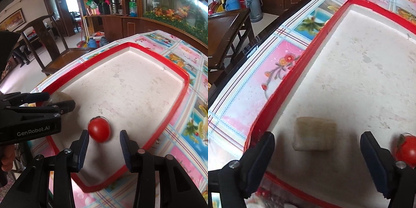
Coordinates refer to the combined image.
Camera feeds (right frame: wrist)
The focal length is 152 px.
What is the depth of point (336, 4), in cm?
25.2
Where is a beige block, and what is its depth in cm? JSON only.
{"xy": [315, 134], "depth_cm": 11.6}
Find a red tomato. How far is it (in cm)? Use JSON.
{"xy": [409, 150], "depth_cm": 11.2}
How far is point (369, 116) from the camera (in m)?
0.153
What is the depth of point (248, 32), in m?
0.766
